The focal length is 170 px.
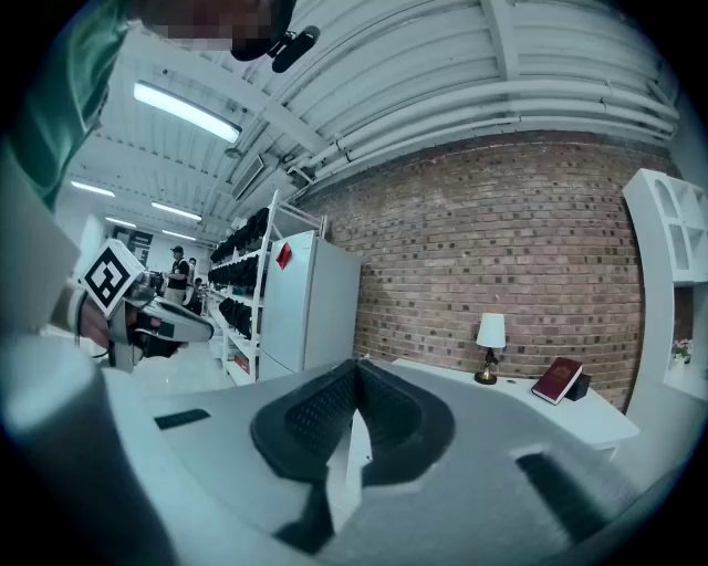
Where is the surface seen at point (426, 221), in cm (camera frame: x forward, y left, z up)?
(116.4, -53.5, 42.9)

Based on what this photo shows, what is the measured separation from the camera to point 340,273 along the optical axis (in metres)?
1.170

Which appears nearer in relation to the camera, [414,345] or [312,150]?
[414,345]

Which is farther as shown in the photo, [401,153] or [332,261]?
[401,153]

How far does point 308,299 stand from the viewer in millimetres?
932

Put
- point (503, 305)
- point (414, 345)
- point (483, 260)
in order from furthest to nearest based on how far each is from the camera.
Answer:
point (414, 345)
point (483, 260)
point (503, 305)

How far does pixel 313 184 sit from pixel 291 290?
66.78 inches

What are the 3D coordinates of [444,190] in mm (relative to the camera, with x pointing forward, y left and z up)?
(1106, -681, 674)

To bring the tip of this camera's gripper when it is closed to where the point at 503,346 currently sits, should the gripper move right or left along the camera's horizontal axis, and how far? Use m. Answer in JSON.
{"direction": "right", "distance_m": 0.775}

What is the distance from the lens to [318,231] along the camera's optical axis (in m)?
1.739

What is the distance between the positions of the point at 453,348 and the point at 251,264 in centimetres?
155.5

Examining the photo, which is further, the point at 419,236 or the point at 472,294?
the point at 419,236

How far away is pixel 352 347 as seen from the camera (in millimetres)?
1304

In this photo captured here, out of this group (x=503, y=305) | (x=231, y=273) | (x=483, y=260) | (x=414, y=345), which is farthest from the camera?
(x=231, y=273)

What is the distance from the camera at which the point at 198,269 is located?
4.354 meters

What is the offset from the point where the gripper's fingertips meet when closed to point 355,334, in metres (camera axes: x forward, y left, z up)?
(1.283, -0.013, -0.423)

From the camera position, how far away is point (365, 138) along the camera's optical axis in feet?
4.273

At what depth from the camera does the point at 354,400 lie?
99 millimetres

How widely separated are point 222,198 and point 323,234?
2.961 m

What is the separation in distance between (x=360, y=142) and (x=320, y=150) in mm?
492

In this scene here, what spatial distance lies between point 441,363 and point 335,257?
3.297 ft

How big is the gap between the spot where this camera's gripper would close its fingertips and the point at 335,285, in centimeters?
102.8

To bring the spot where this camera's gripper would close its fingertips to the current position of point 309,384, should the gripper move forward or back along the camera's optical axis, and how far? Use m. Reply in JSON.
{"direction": "back", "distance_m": 0.033}

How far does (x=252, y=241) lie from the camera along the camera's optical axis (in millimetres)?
1455

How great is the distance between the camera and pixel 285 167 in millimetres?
1797

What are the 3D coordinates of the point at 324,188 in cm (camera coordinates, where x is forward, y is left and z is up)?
(198.8, 39.0, 116.5)

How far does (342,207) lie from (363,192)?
0.919 feet
